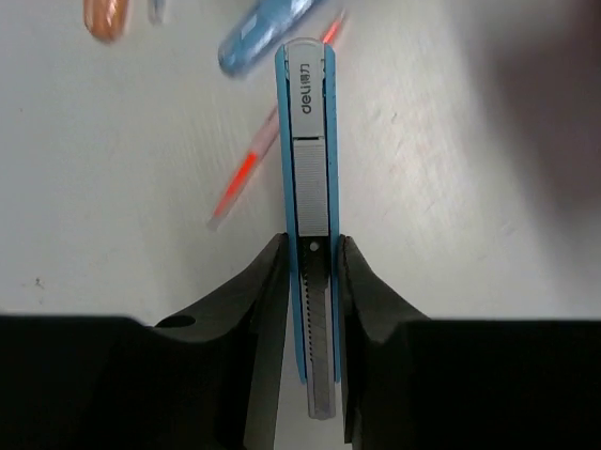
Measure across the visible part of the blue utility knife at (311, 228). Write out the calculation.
Actual size ≈ 1.6 cm
Endpoints: (288, 229), (338, 228)
Size in the image = √((338 - 288)² + (229 - 228)²) = 50 px
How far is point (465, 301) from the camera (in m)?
0.257
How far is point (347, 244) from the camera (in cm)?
13.6
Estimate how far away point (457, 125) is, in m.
0.255
